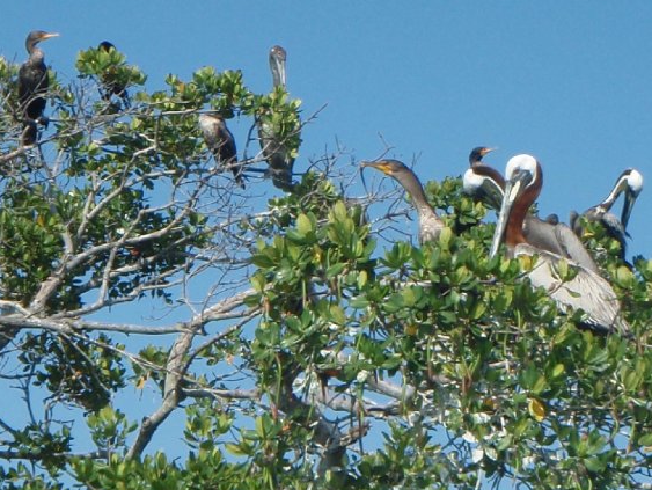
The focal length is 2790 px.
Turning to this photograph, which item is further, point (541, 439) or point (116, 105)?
point (116, 105)

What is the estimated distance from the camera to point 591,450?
33.2 feet

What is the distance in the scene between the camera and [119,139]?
17810mm

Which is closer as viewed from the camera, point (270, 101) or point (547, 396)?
point (547, 396)

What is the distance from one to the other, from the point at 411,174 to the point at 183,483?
7.19 metres

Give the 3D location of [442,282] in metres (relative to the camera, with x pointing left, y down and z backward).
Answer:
(-0.44, 0.14, -10.42)

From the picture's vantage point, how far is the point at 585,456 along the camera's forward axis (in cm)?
1015

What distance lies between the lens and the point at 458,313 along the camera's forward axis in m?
10.4

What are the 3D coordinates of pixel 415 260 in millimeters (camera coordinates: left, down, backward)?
(-332, 56, -10373)

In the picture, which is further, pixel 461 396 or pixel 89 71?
pixel 89 71

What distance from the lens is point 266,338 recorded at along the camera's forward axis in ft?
34.0

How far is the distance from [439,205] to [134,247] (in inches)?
82.7

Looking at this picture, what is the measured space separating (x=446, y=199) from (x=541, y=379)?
8.36 metres

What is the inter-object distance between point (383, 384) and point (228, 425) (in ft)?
4.33

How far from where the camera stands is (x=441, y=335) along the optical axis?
34.6ft

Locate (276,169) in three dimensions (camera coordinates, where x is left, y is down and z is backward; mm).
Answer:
(316, -477, -17661)

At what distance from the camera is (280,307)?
10759mm

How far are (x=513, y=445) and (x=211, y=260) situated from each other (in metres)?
6.47

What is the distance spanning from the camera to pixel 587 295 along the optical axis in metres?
13.6

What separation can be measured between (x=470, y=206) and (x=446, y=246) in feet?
24.8

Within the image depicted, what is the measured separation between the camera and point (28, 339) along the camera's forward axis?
59.3 ft
